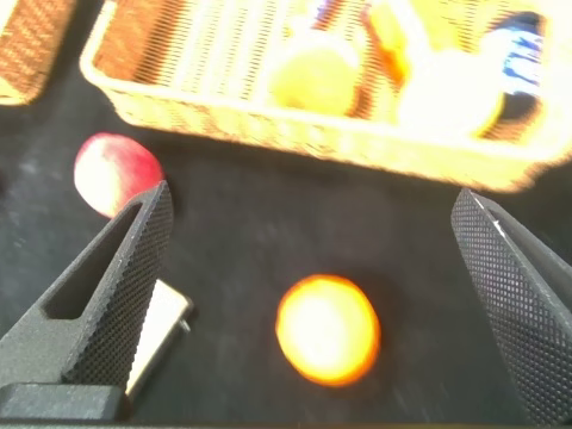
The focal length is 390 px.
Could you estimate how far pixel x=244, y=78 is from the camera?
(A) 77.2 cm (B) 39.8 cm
(B) 39.8 cm
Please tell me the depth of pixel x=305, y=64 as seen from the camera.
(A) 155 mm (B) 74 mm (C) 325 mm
(C) 325 mm
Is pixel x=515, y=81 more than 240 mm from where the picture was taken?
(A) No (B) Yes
(B) Yes
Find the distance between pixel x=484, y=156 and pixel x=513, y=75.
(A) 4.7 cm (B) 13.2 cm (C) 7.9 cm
(C) 7.9 cm
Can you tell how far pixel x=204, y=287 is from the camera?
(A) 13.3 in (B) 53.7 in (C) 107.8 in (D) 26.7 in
(A) 13.3 in
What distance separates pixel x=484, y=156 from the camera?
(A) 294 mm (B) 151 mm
(A) 294 mm
